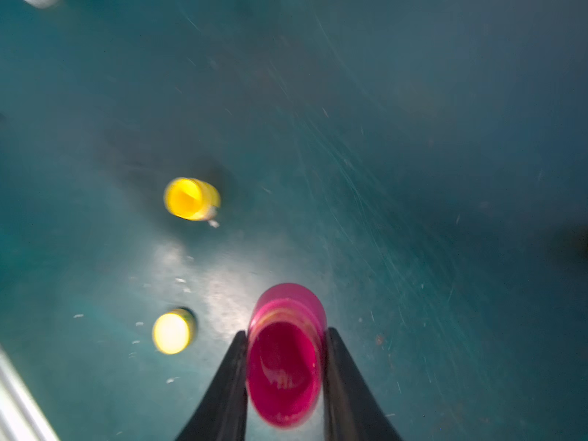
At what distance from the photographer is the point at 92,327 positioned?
0.250 meters

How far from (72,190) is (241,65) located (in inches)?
8.86

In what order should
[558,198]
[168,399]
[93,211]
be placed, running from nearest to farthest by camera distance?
1. [558,198]
2. [168,399]
3. [93,211]

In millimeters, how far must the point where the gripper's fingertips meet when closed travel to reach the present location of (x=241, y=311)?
139

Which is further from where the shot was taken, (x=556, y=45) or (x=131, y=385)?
(x=131, y=385)

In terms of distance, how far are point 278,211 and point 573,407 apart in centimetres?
24.6

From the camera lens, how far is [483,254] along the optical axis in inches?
7.85

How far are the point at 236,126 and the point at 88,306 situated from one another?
23.3cm

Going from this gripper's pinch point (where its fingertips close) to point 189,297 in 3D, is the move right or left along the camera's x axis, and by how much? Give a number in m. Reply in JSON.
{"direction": "left", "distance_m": 0.096}

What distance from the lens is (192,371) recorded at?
0.232 metres

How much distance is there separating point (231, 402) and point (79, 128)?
33.1 centimetres

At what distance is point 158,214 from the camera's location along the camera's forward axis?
24.3cm

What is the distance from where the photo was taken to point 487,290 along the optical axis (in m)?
0.198

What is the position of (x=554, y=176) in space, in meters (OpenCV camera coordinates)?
(0.194, -0.031, 0.193)

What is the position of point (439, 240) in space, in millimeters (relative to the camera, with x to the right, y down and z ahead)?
(115, 14, 204)

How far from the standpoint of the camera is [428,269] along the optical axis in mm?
205

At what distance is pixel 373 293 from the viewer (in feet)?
0.690

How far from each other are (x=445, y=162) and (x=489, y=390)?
0.162 meters

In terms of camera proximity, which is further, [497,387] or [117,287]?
[117,287]

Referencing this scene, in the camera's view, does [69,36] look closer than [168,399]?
No

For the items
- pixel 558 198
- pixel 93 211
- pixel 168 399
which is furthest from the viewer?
pixel 93 211

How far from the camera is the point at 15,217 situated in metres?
0.271

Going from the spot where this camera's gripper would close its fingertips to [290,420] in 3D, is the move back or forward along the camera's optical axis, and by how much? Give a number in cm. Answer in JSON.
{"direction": "back", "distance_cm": 1.7}

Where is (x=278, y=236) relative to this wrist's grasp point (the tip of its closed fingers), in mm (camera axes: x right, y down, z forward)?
(-10, -33, 126)

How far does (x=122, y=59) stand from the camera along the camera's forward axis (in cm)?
25.6

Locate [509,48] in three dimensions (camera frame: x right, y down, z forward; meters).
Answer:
(0.173, -0.129, 0.200)

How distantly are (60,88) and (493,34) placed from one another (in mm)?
442
